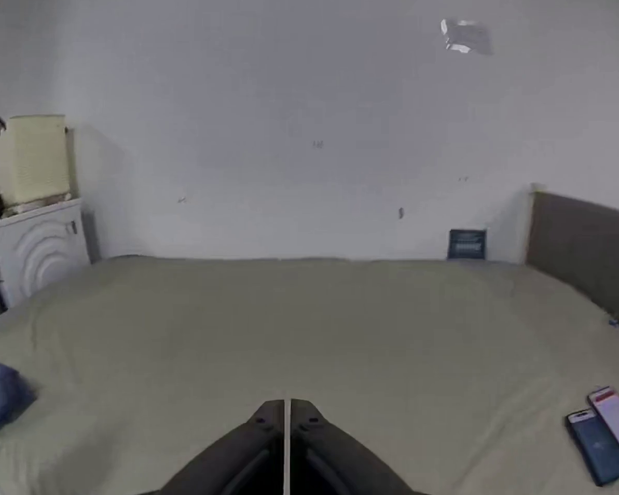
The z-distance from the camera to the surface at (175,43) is 42.9 in.
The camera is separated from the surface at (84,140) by 49.9 in.
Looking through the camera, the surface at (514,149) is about 41.3 in away.
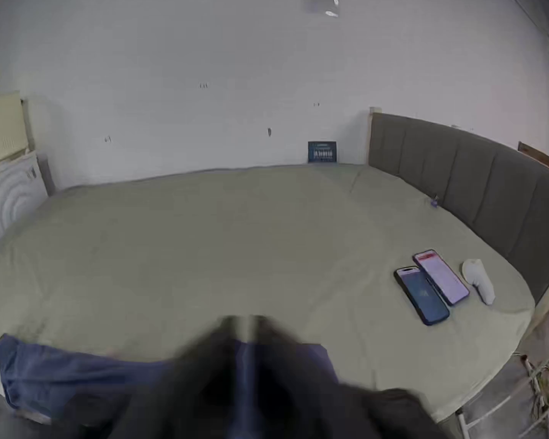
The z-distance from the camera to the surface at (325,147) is 48.2 in.
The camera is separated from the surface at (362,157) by 50.3 in.
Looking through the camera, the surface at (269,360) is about 2.7 in away.
